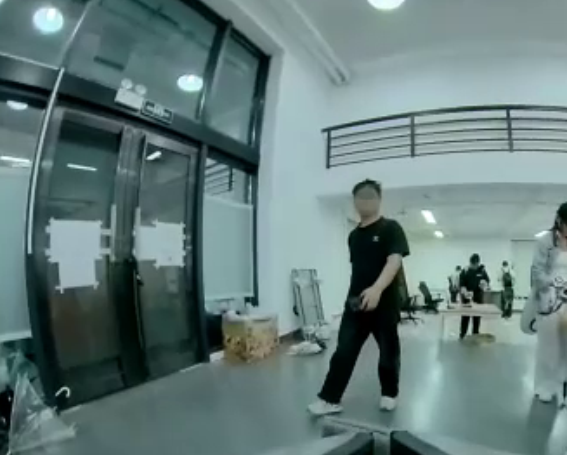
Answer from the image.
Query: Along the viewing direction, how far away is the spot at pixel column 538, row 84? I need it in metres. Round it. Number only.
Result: 2.71
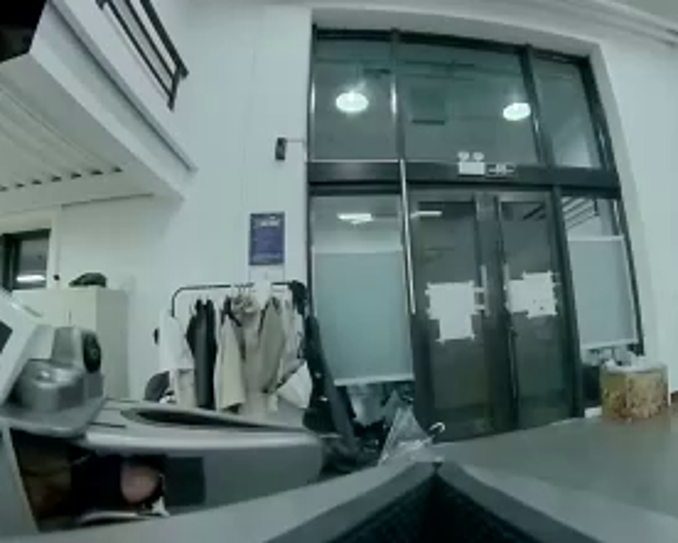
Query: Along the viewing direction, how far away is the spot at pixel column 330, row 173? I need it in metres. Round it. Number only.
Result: 3.38
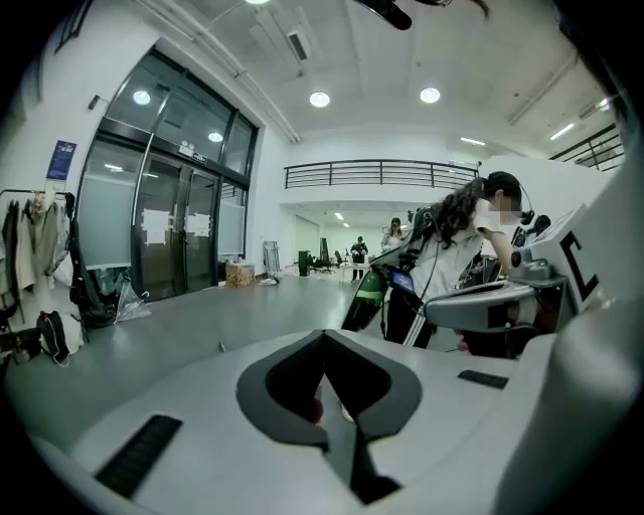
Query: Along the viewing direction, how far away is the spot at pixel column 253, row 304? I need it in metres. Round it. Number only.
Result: 2.26
